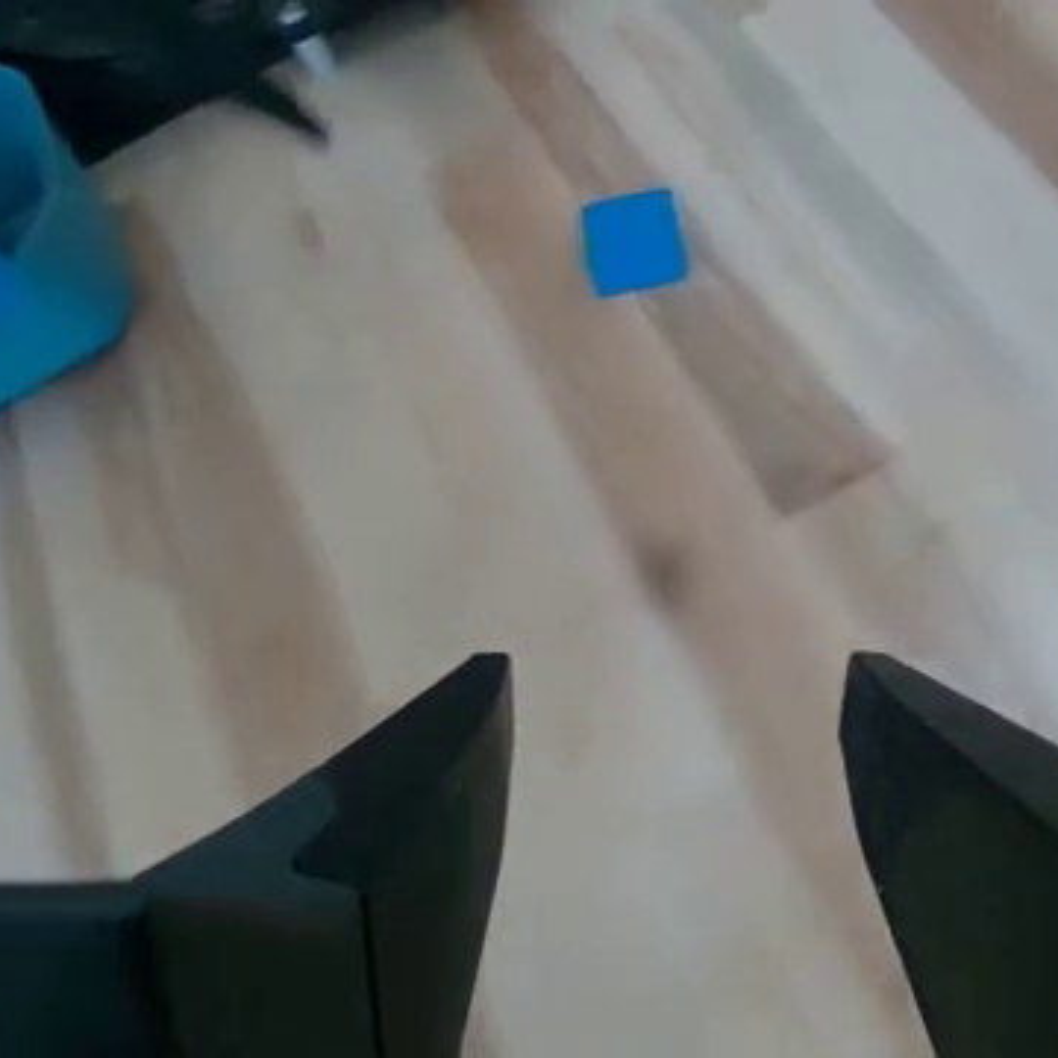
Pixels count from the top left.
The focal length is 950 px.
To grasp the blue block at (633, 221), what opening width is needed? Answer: 32 mm
